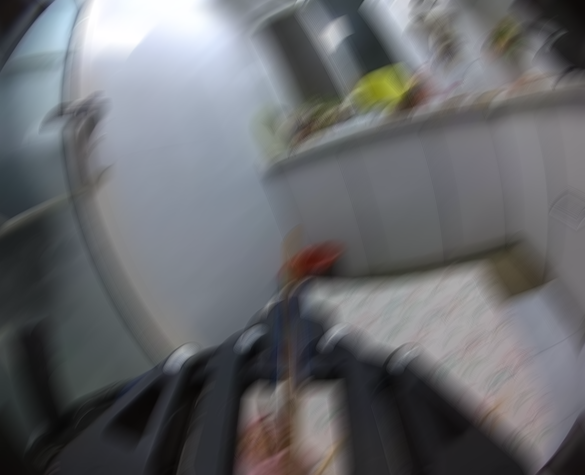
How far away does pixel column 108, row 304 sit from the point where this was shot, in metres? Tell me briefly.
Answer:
Roughly 0.281 m from the viewpoint.
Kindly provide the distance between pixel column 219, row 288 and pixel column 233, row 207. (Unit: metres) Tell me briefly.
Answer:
Estimated: 0.305 m.
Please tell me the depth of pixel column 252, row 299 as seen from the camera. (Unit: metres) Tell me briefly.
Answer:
0.805 m, roughly.
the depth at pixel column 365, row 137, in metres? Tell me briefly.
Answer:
Close to 0.878 m.
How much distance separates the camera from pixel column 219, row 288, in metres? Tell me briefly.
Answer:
The depth is 0.679 m.
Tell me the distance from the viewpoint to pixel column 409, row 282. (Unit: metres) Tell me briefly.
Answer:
Estimated at 0.533 m.
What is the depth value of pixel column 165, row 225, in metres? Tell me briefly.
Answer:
Maybe 0.544 m.
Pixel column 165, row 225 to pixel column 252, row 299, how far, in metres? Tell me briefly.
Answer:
About 0.420 m, straight-line.
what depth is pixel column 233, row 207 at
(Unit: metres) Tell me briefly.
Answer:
0.816 m, roughly.
